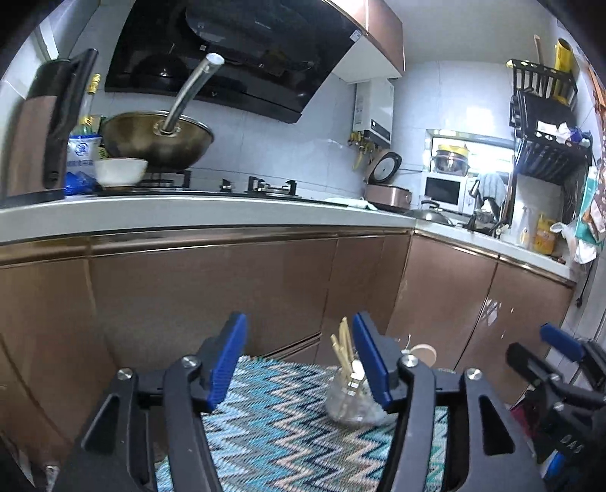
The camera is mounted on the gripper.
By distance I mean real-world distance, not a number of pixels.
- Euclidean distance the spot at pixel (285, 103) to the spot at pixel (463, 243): 1.014 m.
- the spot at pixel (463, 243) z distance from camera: 0.844 m.
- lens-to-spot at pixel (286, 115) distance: 0.963 m.
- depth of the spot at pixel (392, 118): 1.515 m.
